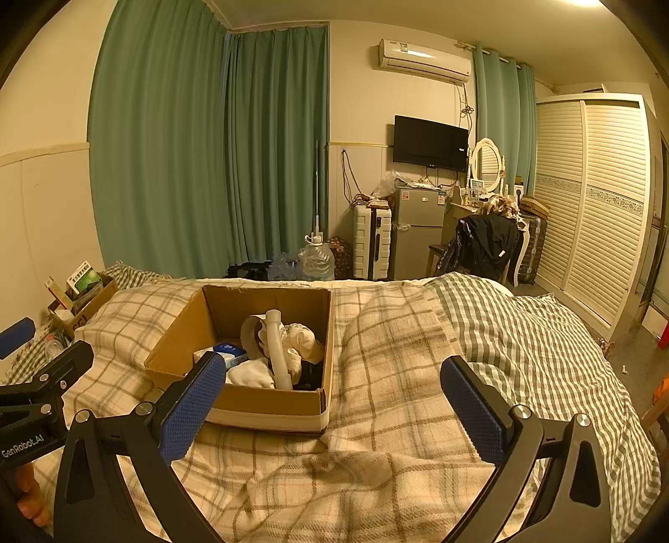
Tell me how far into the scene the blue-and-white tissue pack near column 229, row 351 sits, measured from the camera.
364 mm
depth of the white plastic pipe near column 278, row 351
321 mm
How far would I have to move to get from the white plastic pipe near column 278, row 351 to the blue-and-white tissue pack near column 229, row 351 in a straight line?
100 mm
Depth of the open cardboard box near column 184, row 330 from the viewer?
329 mm
